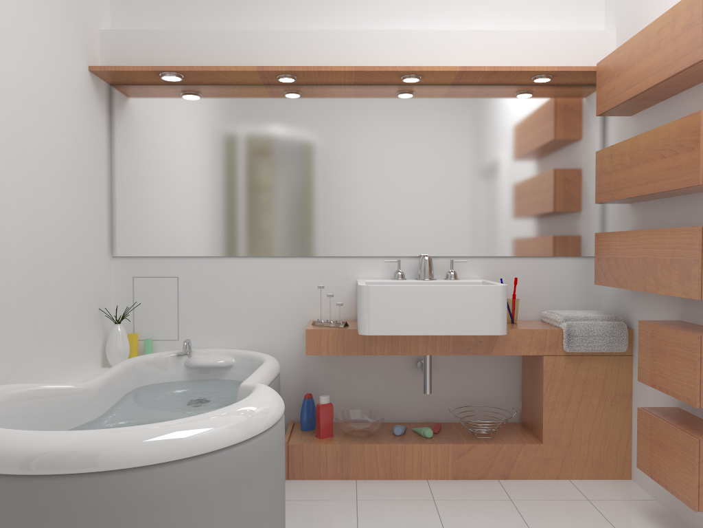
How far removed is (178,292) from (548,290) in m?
1.93

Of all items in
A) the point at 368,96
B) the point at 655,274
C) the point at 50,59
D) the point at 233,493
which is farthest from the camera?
the point at 368,96

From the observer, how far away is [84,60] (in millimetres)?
2848

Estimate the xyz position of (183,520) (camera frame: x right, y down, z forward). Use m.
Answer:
(-0.40, 0.61, 1.45)

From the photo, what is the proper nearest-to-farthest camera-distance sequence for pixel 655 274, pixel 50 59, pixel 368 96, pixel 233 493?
pixel 233 493 < pixel 655 274 < pixel 50 59 < pixel 368 96

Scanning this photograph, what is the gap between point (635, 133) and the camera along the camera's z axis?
2.82 m

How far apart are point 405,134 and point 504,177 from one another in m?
0.56

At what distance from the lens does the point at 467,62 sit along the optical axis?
9.92ft

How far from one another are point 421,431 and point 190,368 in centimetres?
119

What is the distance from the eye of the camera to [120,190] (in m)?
3.16

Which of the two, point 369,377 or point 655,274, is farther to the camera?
point 369,377

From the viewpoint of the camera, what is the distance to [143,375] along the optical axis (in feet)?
9.46

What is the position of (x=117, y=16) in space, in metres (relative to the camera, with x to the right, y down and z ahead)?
(-1.21, -1.28, 3.15)

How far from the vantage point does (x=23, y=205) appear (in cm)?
232

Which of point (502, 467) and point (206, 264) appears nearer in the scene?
point (502, 467)

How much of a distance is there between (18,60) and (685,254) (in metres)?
2.51

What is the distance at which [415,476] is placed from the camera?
9.36 ft

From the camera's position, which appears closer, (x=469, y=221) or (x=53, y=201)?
(x=53, y=201)

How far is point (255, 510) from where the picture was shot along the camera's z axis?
5.35 feet

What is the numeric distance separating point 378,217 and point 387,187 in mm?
163

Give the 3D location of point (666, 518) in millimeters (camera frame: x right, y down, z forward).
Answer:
(1266, 1021, 2444)

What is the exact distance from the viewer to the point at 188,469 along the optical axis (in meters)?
1.46

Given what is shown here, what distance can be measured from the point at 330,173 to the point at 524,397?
153 cm
